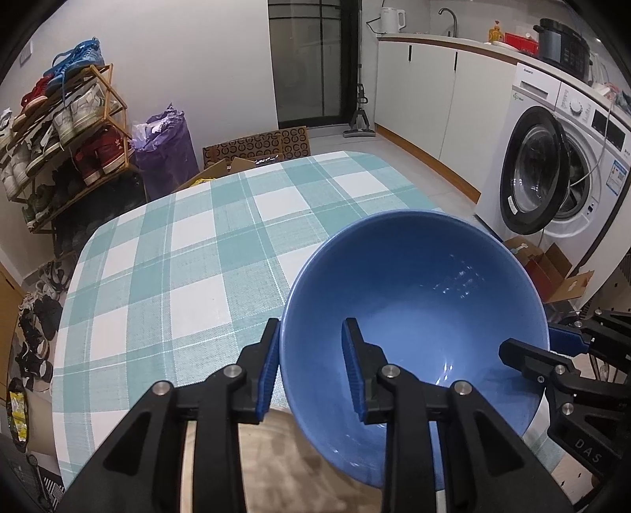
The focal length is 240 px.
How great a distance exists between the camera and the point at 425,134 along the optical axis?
1.30 metres

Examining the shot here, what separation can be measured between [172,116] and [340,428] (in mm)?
953

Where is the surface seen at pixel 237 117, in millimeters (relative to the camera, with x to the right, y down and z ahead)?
(-340, -643, 903)

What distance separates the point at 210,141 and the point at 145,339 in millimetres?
983

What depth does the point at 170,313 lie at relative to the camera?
0.26 m

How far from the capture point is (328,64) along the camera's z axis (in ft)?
4.41

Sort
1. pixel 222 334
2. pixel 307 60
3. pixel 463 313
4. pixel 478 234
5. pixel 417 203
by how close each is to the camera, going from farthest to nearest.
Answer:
1. pixel 307 60
2. pixel 417 203
3. pixel 222 334
4. pixel 463 313
5. pixel 478 234

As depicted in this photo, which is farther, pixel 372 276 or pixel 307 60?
pixel 307 60

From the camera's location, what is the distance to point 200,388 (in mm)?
72

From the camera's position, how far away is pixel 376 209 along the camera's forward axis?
36.8cm

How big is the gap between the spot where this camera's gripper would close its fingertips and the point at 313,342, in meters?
0.02

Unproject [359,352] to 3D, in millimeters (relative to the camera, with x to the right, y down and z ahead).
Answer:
(18, 37, 93)

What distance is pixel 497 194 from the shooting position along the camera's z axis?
2.805 feet

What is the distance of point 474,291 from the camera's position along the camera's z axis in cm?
15.7

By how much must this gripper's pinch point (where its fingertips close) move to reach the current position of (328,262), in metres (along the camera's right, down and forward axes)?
(0.009, -0.035, 0.016)

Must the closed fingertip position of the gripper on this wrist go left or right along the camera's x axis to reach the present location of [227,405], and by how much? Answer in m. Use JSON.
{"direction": "left", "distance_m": 0.026}

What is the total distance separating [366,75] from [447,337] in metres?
2.00

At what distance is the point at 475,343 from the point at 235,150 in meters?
1.09

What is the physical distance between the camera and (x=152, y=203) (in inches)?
16.45

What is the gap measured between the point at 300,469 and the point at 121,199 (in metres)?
1.09

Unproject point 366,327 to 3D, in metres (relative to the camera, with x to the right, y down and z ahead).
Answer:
(0.040, 0.050, 0.177)

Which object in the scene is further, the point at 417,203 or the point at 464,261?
the point at 417,203

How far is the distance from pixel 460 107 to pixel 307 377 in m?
1.46

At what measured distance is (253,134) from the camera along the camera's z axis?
995 mm

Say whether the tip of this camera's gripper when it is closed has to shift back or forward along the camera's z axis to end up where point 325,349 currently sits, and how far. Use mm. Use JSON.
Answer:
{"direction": "forward", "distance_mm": 19}

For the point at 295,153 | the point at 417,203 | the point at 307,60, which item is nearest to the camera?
the point at 417,203

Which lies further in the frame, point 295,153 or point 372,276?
point 295,153
